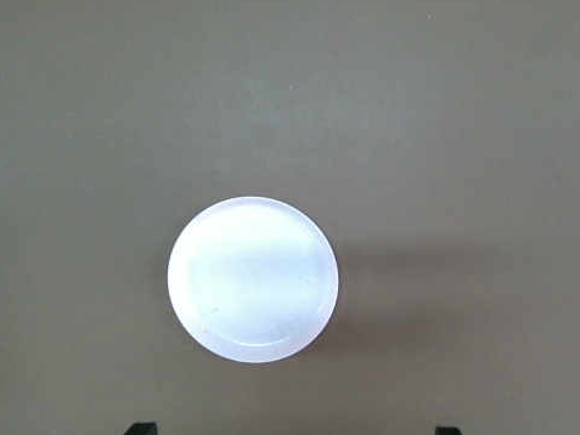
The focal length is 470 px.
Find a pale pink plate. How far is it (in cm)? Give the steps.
Pixel: (254, 280)
Edge pixels: (167, 280), (338, 280)
Size in pixels = 338 - 167 = 171 px
True size ≈ 18.6 cm
Distance from the camera = focal length · true size / size in pixels = 470 · 18.6 / 171 = 51.1 cm
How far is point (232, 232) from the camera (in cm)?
51.7
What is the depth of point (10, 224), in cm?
51.4
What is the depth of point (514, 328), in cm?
54.5
